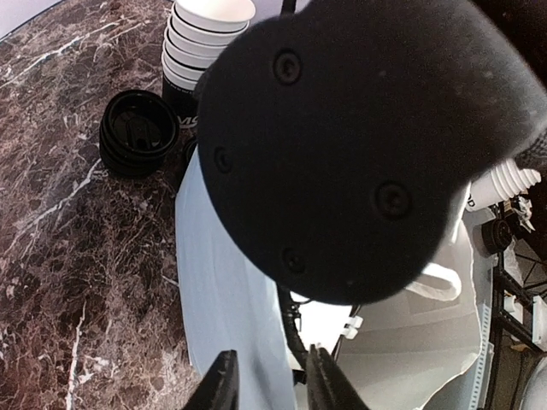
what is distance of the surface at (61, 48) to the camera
377 millimeters
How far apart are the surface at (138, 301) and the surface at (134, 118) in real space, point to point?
209 millimeters
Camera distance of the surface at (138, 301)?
298 millimeters
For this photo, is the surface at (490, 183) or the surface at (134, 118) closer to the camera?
the surface at (134, 118)
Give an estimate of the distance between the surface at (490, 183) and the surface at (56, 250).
817 millimeters
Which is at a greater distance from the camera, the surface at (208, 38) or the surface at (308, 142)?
the surface at (208, 38)
